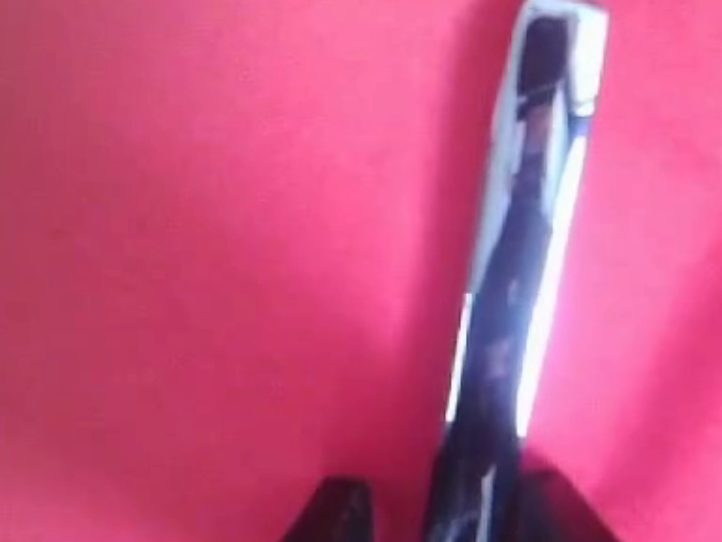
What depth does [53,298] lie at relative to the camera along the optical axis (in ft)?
0.365

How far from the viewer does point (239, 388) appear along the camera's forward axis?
4.44 inches

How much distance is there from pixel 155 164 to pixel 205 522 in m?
0.046

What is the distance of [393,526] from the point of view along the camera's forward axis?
11.7cm

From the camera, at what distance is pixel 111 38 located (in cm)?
10.1

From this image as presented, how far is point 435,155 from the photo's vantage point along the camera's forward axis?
101 millimetres

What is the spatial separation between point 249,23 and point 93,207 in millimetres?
27

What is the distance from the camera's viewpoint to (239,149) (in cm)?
10.3

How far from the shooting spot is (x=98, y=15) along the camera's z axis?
0.329ft

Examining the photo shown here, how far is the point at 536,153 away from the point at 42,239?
0.057 meters

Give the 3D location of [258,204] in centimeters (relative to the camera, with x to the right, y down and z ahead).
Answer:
(-1.1, -0.7, 10.5)

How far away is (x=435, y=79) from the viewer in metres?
0.099

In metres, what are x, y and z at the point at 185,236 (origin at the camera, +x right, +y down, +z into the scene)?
(-0.020, -0.004, 0.107)

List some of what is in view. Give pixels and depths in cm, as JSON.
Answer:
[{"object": "knife", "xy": [521, 249], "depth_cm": 10.2}]
